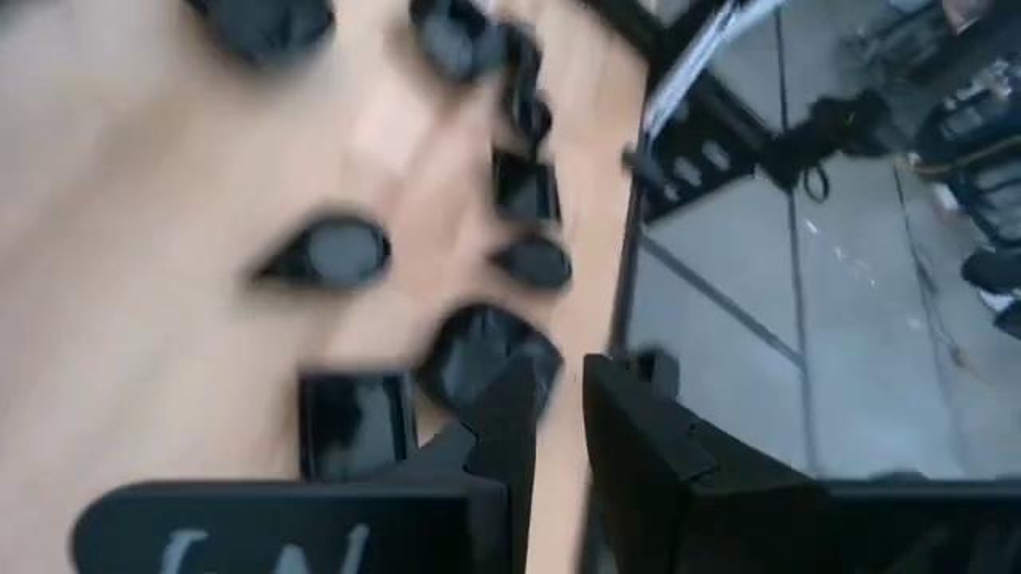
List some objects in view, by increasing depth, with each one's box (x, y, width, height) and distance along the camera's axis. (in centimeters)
1. black plastic part: [298, 372, 120, 110], 26.6 cm
2. black plastic part: [255, 214, 136, 76], 28.9 cm
3. black plastic part: [415, 303, 148, 116], 31.8 cm
4. black plastic part: [490, 231, 83, 59], 38.3 cm
5. black plastic part: [410, 0, 97, 83], 40.1 cm
6. black plastic part: [491, 150, 71, 73], 40.3 cm
7. black plastic part: [759, 89, 133, 102], 62.6 cm
8. black plastic part: [624, 72, 150, 151], 67.8 cm

